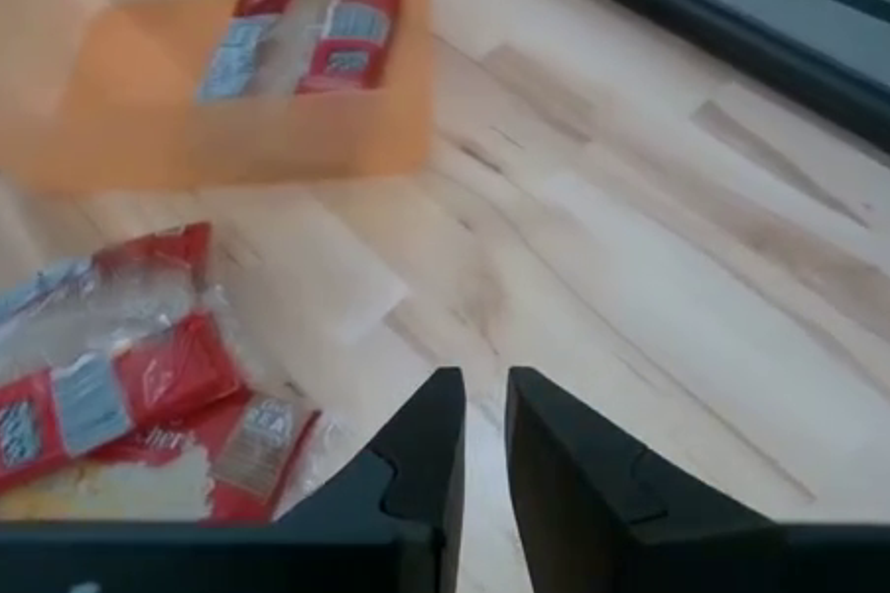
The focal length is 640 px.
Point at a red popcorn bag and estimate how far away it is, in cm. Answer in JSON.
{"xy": [195, 469], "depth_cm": 26.9}
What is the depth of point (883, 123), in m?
0.331
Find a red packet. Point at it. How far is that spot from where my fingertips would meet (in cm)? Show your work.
Where the fingertips would meet: pixel (480, 394), depth ~ 10.9 cm
Red packet: pixel (349, 54), depth ~ 36.1 cm
Ahead = object depth - fingertip depth = 36.1 - 10.9 = 25.2 cm
Right of the fingertips ~ -4.9 cm
Down from the fingertips ~ -14.9 cm
Total distance = sqrt(ahead**2 + right**2 + down**2) = sqrt(25.2**2 + (-4.9)**2 + (-14.9)**2) = 29.7 cm
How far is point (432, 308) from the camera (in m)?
0.313
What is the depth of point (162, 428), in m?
0.269
